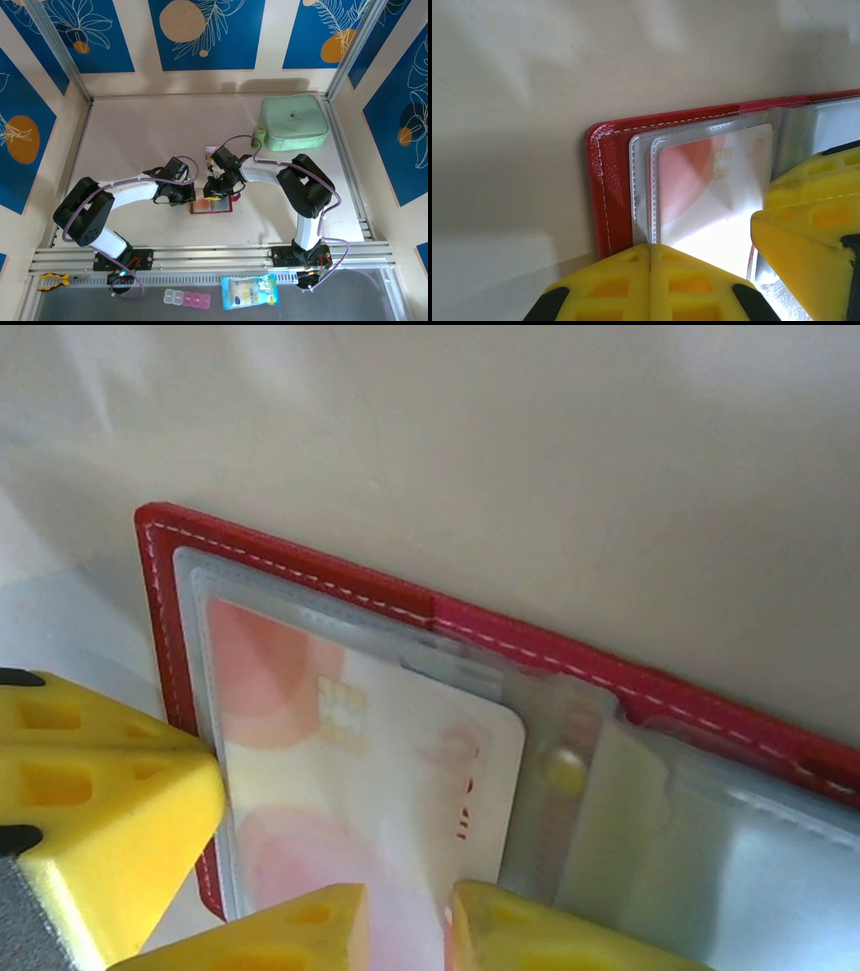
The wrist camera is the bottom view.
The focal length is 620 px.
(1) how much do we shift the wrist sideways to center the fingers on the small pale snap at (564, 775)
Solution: 1.8 cm right.
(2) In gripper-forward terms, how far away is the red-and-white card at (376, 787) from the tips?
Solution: About 1.0 cm.
